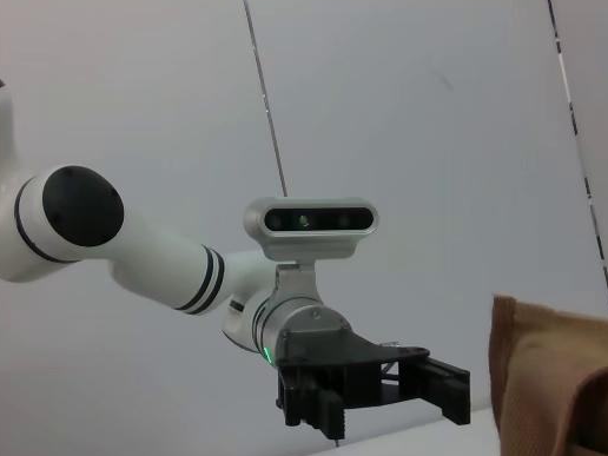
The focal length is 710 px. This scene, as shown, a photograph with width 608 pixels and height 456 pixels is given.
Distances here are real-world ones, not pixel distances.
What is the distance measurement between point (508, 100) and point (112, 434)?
0.631 m

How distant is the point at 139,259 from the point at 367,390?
0.192 m

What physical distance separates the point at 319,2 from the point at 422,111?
18.4 centimetres

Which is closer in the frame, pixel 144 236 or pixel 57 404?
pixel 144 236

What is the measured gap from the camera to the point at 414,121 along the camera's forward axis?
0.896 metres

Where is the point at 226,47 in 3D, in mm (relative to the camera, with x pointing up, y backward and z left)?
(214, -848, 91)

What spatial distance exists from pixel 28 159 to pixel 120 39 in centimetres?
17.0

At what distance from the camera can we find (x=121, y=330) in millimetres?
819

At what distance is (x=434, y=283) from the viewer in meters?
0.900

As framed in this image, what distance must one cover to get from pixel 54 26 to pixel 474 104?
51.2cm

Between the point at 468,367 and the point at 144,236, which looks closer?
the point at 144,236

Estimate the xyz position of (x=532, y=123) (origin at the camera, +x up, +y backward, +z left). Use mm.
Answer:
(137, -926, -297)

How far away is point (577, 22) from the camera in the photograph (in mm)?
919

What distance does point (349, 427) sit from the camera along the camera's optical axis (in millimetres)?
869

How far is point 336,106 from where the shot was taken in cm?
87.5

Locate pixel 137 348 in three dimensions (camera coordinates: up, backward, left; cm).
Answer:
(-13.7, -82.2, 19.0)

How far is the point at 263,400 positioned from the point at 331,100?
37.0 cm

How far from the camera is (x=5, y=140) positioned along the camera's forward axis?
1.491ft

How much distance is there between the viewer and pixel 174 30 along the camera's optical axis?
83.5cm

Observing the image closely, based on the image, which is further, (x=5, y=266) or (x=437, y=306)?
(x=437, y=306)

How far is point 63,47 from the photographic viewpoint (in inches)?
31.88
